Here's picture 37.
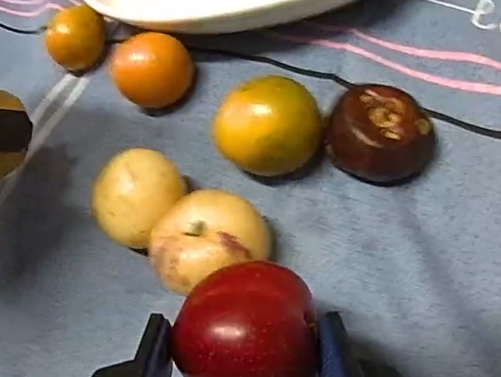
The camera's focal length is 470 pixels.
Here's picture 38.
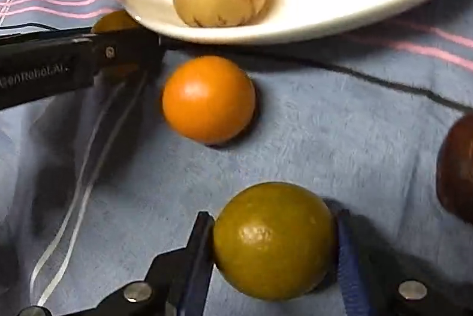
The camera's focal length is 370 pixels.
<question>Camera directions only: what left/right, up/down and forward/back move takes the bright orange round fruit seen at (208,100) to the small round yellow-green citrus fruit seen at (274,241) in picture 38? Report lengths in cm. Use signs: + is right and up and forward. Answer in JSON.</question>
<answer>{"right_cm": 2.6, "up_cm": -4.2, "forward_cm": -4.4}</answer>
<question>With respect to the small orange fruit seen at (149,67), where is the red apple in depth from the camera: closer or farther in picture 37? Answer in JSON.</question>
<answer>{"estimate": "closer"}</answer>
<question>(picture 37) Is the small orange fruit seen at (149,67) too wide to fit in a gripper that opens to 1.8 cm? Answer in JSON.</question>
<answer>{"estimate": true}</answer>
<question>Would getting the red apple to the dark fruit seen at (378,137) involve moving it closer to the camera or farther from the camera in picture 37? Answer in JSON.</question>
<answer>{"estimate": "farther"}</answer>
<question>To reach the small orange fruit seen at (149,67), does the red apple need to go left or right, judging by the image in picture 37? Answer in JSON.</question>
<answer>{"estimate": "left"}</answer>
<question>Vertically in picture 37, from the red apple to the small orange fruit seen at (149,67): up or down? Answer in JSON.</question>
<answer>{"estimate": "up"}</answer>
